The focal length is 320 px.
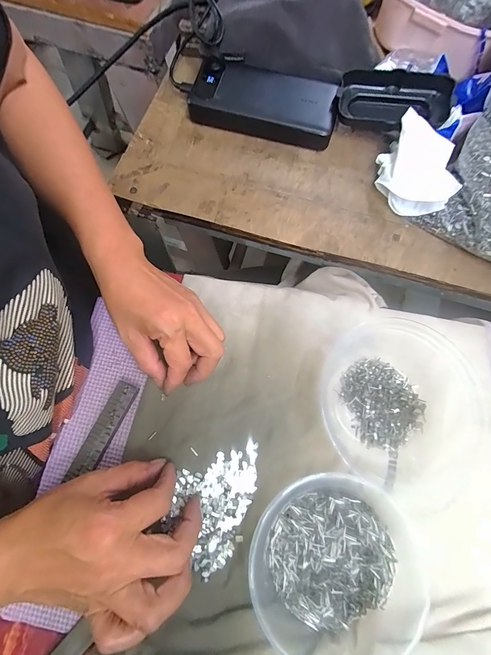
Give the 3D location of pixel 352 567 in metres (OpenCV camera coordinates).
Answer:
(0.080, 0.179, 0.238)

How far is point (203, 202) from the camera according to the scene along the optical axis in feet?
1.07

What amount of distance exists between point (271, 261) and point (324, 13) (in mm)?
317

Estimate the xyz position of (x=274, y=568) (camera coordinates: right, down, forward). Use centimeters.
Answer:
(2.2, 18.4, 24.3)

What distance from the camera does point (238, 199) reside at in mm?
329

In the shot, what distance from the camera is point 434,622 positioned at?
0.25 m

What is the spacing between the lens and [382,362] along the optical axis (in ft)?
1.02

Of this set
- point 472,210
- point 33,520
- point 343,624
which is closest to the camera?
point 33,520

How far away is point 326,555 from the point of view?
0.24m

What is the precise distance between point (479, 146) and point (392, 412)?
0.842ft

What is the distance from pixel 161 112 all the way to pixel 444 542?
0.51m

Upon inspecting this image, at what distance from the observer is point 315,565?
0.786 ft

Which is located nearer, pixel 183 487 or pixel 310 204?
pixel 183 487

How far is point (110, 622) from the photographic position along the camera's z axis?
19.5 centimetres

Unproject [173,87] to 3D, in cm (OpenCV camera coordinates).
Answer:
(-8.3, -27.5, 36.6)

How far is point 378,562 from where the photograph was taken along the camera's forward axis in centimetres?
23.8

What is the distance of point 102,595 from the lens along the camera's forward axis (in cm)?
19.7

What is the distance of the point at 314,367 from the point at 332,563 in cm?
15.5

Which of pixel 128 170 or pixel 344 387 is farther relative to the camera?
pixel 128 170

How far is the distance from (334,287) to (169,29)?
0.52 metres

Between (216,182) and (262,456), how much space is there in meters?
0.27

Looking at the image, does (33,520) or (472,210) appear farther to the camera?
(472,210)

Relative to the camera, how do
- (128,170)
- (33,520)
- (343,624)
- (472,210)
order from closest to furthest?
(33,520) → (343,624) → (472,210) → (128,170)
